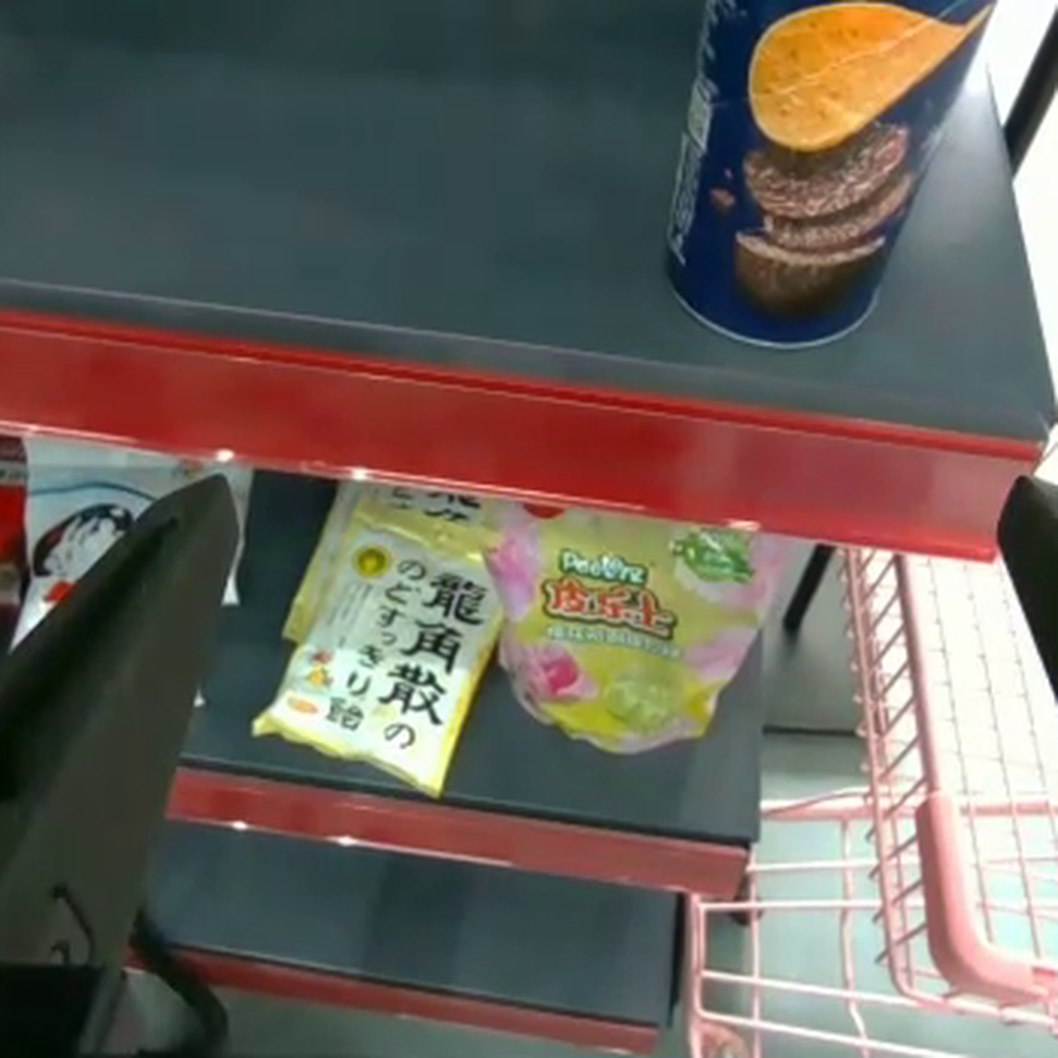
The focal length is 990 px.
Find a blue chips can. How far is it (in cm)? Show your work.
Pixel: (813, 153)
Edges: (683, 137), (919, 180)
Size in the image = √((919 - 683)² + (180 - 137)²) = 240 px
Real size ≈ 6.2 cm
Depth = focal length × real size / size in the image = 990 × 6.2 / 240 = 25.6 cm
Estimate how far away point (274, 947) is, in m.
0.967
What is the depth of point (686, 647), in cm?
57.2
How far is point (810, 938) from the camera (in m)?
1.025
